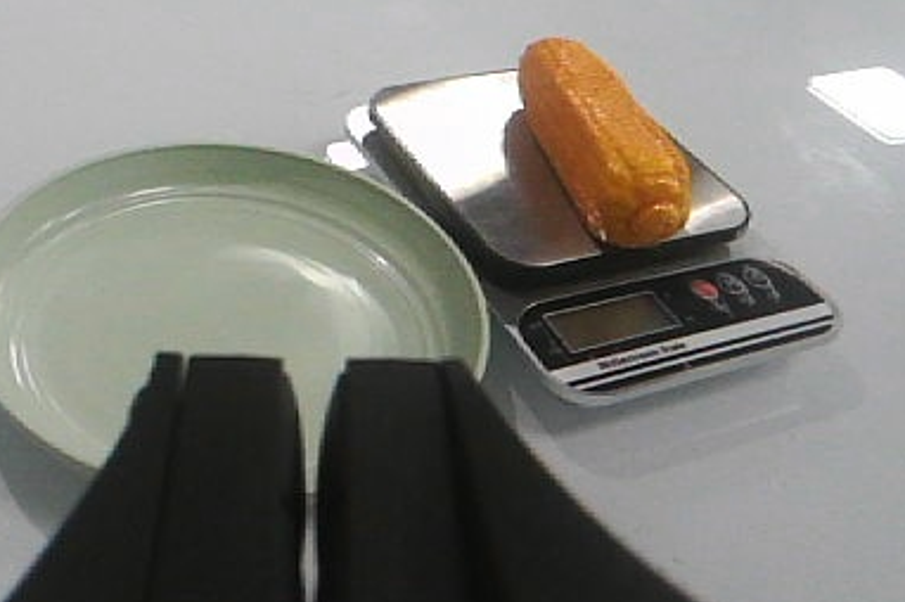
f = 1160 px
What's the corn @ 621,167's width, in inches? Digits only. 1.8
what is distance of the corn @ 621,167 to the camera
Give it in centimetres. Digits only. 46.3
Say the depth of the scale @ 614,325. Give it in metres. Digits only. 0.459
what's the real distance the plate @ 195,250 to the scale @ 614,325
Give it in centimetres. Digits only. 17.4
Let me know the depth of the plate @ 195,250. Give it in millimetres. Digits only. 490
